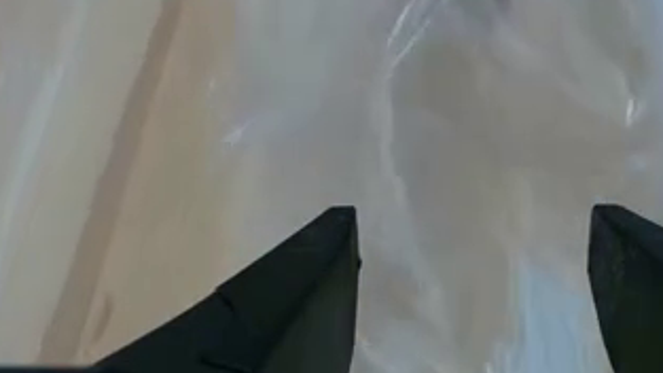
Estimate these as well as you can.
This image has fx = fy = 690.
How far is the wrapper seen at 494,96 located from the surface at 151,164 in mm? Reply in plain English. About 131 millimetres, straight-line.
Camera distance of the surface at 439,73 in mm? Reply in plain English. Estimated at 242 millimetres.
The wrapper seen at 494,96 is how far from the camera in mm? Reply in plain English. Close to 234 millimetres.
